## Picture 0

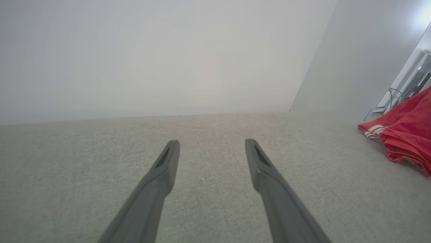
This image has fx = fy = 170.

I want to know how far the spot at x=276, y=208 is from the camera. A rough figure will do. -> About 61mm.
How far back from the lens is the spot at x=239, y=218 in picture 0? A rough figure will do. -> About 161mm.
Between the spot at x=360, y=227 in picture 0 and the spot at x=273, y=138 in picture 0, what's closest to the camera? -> The spot at x=360, y=227 in picture 0.
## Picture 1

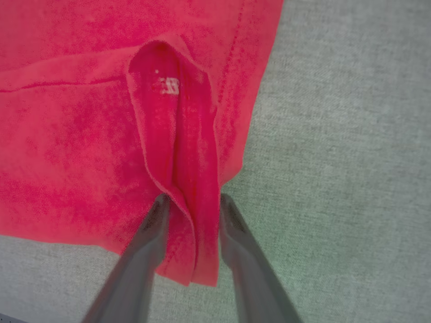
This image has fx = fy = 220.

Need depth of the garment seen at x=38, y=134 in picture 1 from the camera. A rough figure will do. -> About 93mm.
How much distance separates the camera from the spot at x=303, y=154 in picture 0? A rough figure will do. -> About 250mm.
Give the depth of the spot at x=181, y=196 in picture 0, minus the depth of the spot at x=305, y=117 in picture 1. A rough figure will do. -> 67mm.
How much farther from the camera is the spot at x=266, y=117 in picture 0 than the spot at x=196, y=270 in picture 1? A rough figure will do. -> 236mm.
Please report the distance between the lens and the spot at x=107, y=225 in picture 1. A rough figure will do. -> About 102mm.
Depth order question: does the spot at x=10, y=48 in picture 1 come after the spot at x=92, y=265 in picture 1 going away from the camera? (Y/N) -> N.
